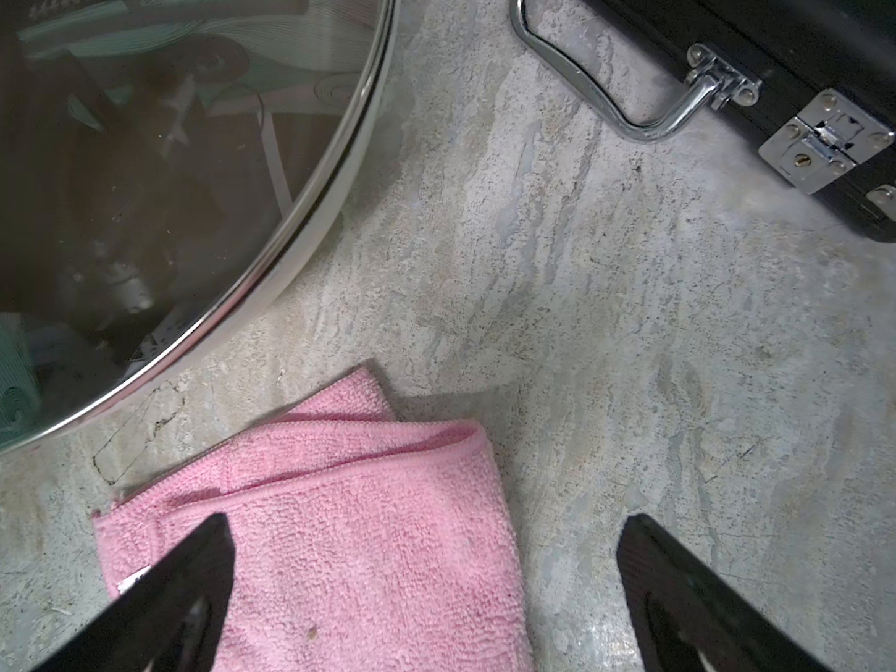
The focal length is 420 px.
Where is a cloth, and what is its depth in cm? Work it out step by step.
Position in the image: (363, 503)
Endpoints: (94, 522), (509, 522)
Span in pixels = 509 − 94 = 415 px
Actual span ≈ 19.9 cm
Depth = focal length × actual span / span in pixels = 420 × 19.9 / 415 = 20.1 cm
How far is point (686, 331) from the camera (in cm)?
19.1
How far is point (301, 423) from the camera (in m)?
0.201
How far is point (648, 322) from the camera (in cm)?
19.4
